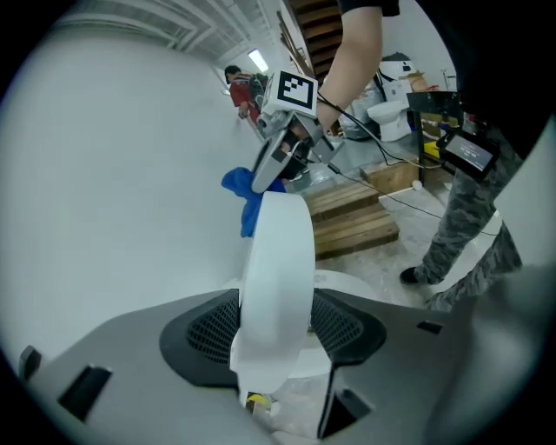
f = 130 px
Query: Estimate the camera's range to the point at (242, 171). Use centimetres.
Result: 20.0 cm
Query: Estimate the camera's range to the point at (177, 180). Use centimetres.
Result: 57.4 cm
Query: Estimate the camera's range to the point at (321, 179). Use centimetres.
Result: 138.7 cm
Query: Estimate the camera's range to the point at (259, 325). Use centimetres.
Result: 7.5 cm
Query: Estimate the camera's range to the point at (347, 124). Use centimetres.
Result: 162.0 cm
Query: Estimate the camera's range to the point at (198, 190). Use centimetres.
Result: 68.3 cm
